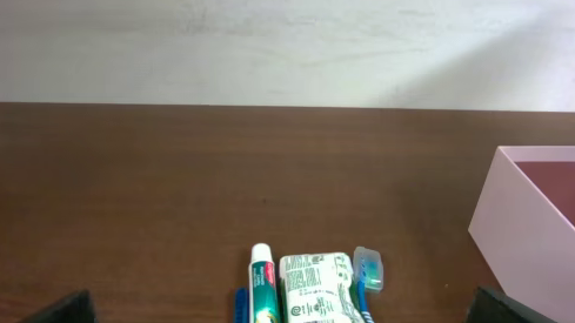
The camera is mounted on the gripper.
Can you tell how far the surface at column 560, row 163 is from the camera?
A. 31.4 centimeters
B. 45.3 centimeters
A. 31.4 centimeters
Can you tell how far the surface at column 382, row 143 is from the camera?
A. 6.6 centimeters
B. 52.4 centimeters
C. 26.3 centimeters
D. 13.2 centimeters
B. 52.4 centimeters
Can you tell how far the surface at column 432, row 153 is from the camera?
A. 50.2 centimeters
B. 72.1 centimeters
A. 50.2 centimeters
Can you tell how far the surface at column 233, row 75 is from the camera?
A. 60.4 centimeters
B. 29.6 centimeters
A. 60.4 centimeters
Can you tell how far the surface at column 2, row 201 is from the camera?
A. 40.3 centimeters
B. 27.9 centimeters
A. 40.3 centimeters
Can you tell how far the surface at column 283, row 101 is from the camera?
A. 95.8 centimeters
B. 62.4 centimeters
B. 62.4 centimeters
